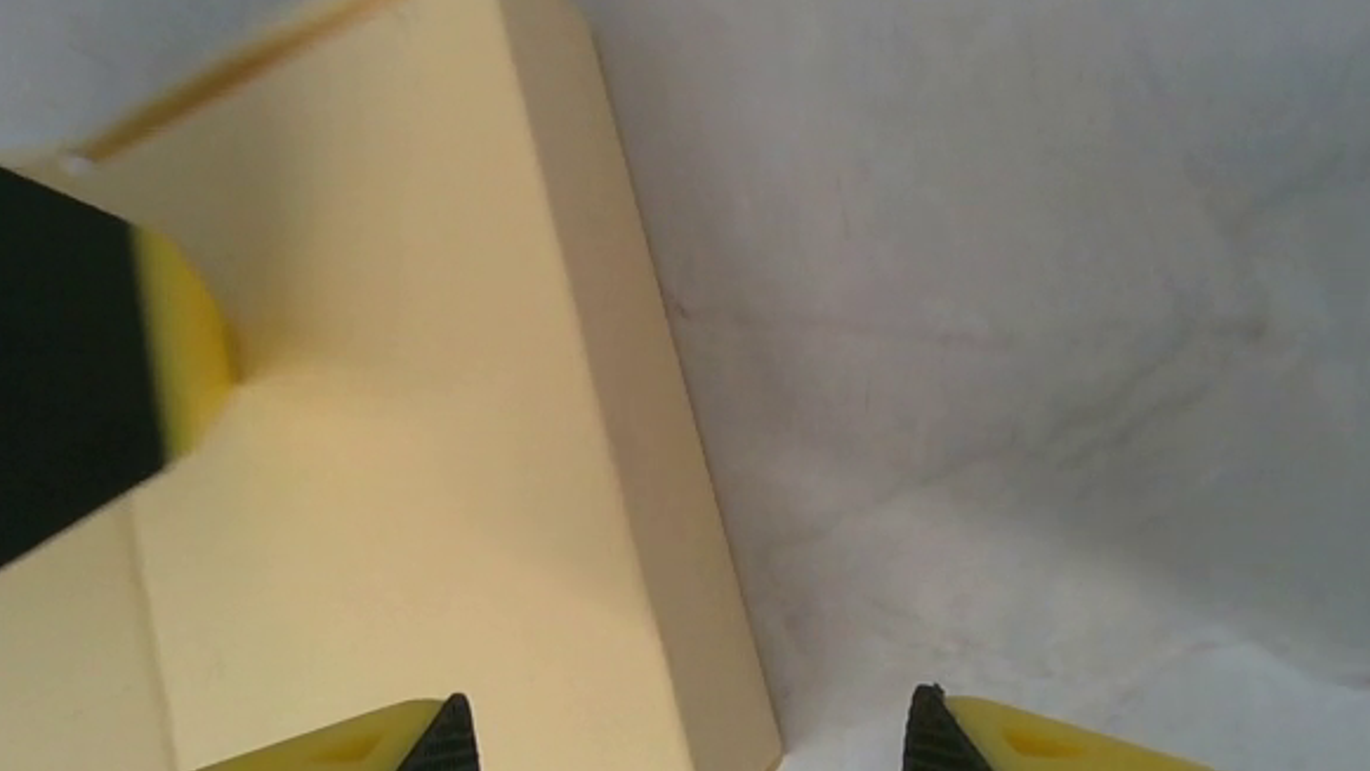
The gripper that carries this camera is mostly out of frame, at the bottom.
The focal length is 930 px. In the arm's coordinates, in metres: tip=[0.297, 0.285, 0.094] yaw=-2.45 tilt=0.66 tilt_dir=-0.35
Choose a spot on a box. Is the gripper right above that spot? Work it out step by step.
Box: pixel (446, 493)
Spot straight below the gripper: (848, 634)
Offset right in the image ≈ -0.055 m
Offset up in the image ≈ 0.026 m
Image right, in the arm's axes = (cos(yaw), sin(yaw)) = (cos(-2.45), sin(-2.45)) = (-0.770, -0.638)
Image up, in the arm's axes = (-sin(yaw), cos(yaw)) = (0.638, -0.770)
Move = offset right × image right + offset up × image up = -0.055 × (-0.770, -0.638) + 0.026 × (0.638, -0.770) = (0.059, 0.015) m
Goal = tip + move = (0.297, 0.285) + (0.059, 0.015) = (0.356, 0.300) m
Distance to move = √(0.059² + 0.015²) = 0.061 m
Lined up (within 0.02 m)? 0.061 ≥ 0.02, so no
